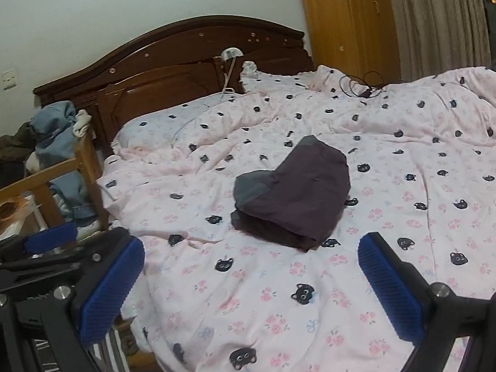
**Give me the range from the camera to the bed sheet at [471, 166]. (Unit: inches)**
around 18.2 in

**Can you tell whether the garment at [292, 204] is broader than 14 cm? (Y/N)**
Y

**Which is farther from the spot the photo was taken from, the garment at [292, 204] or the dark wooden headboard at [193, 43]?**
the dark wooden headboard

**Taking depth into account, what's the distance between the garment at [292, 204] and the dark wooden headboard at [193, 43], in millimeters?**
around 1237 mm

